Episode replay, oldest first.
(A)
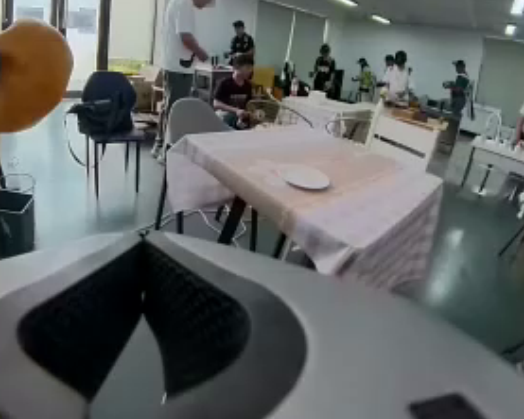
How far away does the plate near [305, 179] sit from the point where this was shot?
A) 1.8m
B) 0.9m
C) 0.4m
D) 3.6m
B
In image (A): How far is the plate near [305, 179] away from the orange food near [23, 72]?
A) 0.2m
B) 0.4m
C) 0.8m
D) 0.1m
C
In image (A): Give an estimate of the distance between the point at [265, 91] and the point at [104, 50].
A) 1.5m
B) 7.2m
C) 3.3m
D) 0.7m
C
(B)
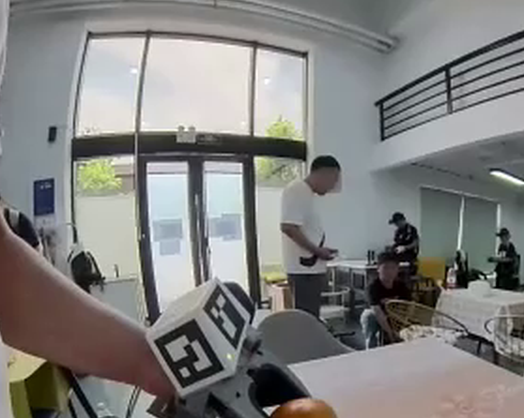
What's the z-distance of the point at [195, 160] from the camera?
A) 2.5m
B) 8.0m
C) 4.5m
C
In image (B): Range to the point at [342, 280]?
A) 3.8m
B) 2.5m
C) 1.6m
A
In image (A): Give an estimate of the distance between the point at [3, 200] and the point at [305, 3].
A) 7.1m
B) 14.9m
A
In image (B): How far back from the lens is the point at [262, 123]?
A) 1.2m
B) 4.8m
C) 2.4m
B
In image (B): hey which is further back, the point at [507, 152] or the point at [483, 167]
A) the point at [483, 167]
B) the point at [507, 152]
A
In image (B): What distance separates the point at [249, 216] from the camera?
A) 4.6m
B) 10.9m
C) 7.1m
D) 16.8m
A
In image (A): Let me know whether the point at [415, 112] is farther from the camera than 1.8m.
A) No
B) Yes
B
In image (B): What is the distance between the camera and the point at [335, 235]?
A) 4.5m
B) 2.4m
A
